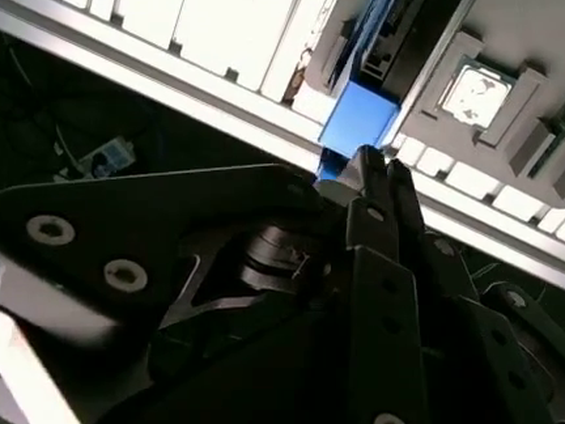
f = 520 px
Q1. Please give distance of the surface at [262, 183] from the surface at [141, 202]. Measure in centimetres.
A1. 2.9 centimetres

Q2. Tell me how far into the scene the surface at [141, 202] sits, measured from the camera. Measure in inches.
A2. 3.6 inches

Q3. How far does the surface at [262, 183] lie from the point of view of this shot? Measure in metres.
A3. 0.113 metres

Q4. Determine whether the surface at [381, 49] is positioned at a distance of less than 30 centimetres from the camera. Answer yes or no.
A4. yes

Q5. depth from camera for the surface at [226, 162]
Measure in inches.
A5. 52.1 inches

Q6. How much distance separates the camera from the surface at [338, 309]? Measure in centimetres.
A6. 9.0 centimetres

